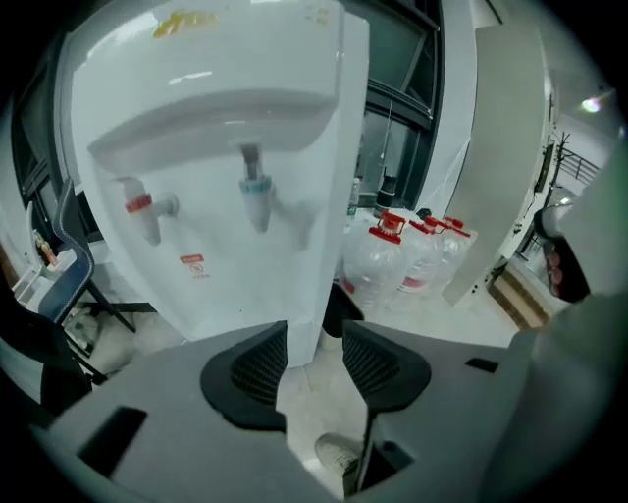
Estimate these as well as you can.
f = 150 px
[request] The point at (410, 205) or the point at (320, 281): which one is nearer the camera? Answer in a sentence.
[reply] Comparing the point at (410, 205) with the point at (320, 281), the nearer to the camera is the point at (320, 281).
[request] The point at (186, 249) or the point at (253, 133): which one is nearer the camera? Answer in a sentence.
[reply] Comparing the point at (186, 249) with the point at (253, 133), the nearer to the camera is the point at (253, 133).
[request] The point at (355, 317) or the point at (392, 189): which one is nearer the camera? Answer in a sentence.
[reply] Comparing the point at (355, 317) with the point at (392, 189), the nearer to the camera is the point at (355, 317).
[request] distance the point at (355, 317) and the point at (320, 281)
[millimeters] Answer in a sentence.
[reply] As the crow flies, the point at (355, 317) to the point at (320, 281) is 416mm.
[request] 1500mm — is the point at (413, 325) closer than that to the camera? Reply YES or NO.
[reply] YES
